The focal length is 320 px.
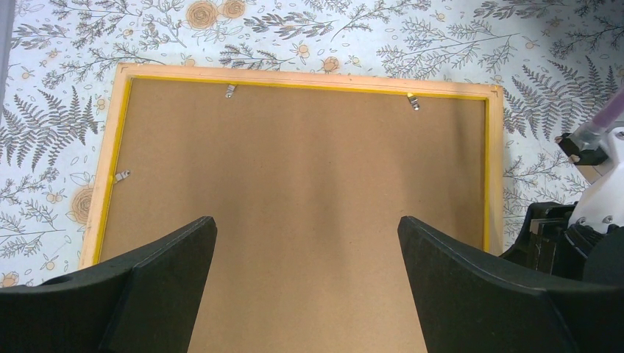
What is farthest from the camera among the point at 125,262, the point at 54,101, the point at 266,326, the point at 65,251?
the point at 54,101

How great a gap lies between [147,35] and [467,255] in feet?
1.435

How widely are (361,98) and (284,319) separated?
257 mm

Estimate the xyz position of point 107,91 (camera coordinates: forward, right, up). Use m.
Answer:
(0.380, -0.250, 0.107)

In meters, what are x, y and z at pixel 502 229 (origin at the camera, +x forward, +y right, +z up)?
(0.335, 0.201, -0.053)

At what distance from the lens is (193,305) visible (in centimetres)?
12.0

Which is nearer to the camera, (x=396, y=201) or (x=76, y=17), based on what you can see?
(x=396, y=201)

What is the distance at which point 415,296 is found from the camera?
0.419 ft

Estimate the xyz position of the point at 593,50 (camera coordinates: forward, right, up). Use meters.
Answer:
(0.362, 0.323, 0.150)

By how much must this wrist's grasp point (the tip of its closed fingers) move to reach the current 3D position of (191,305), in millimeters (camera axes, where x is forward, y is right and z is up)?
(-31, -44, -28)

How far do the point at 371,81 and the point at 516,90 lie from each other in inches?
6.51

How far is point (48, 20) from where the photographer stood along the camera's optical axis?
0.398 metres

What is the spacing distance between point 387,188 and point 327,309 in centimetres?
14.4

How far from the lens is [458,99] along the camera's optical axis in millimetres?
359

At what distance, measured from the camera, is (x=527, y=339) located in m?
0.062

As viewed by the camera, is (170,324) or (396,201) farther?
(396,201)

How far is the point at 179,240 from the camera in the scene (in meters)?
0.107

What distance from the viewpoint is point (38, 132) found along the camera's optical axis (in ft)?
1.232

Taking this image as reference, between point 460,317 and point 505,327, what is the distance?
0.022 meters

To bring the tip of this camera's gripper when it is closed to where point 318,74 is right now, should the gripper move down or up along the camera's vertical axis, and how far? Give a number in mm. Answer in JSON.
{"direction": "up", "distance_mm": 142}

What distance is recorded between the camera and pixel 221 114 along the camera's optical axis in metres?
0.368

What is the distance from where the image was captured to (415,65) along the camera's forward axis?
0.368 m

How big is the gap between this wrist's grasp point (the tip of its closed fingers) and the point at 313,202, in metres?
0.199

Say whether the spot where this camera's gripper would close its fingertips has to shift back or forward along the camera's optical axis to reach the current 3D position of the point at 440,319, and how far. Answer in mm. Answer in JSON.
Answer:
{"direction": "back", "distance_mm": 47}

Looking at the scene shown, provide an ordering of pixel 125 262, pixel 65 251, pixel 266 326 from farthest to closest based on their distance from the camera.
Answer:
1. pixel 65 251
2. pixel 266 326
3. pixel 125 262

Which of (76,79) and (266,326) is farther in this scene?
(76,79)

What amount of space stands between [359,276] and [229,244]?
144 mm
